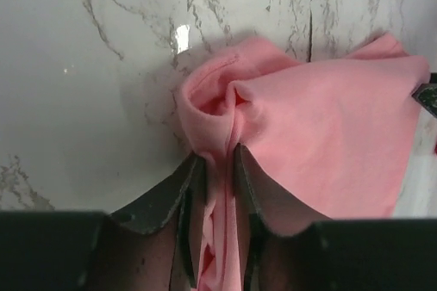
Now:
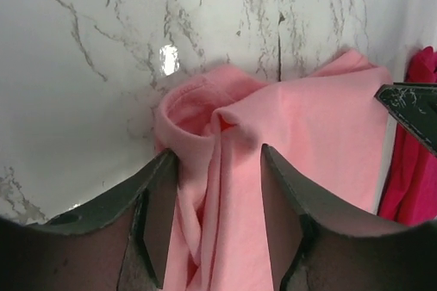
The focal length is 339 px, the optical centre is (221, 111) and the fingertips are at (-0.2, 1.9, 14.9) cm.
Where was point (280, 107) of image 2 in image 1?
[310, 88]
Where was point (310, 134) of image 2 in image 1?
[341, 122]
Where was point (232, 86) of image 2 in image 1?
[265, 63]
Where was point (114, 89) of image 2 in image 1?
[130, 68]
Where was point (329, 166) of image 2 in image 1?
[357, 157]
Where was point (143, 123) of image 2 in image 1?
[162, 107]
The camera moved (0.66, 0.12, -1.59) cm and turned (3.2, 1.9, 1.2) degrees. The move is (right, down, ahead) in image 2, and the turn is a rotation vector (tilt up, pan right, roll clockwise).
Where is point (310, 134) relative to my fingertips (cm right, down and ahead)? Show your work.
In image 1: (341, 122)
Lens distortion: small
Without the rotation = (341, 122) rotated by (-3.2, -1.9, -1.2) degrees = (329, 138)
Parallax in x = 329 - 310 = 19 px
Pixels from centre = 329 - 221 = 108 px
Depth = (focal length · move right - pixels from centre · move ahead) / parallax = (339 · 0.66 - 108 · (-1.59)) / 19 = (223.74 - (-171.72)) / 19 = 395.46 / 19 = 20.8 cm
Right of the camera = (x - centre x) · depth / focal length = (310 - 221) · 20.8 / 339 = 5.5 cm
Down from the camera = (y - centre y) · depth / focal length = (134 - 111) · 20.8 / 339 = 1.4 cm
From the fingertips = (right, down, depth) - fingertips = (5.5, 1.4, 20.8) - (-0.2, 1.9, 14.9) = (5.7, -0.5, 5.9) cm
Between the fingers? no
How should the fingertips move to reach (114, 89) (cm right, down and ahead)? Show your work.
In image 1: (130, 68)
Lens distortion: small
Without the rotation = (130, 68) rotated by (-3.2, -1.9, -1.2) degrees = (118, 89)
Parallax in x = 118 - 114 = 4 px, too small to triangulate
Depth ≈ 13.5 cm
Right of the camera = (x - centre x) · depth / focal length = (114 - 221) · 13.5 / 339 = -4.3 cm
Down from the camera = (y - centre y) · depth / focal length = (89 - 111) · 13.5 / 339 = -0.9 cm
From the fingertips = (right, down, depth) - fingertips = (-4.3, -0.9, 13.5) - (-0.2, 1.9, 14.9) = (-4.1, -2.8, -1.4) cm
Between the fingers? no
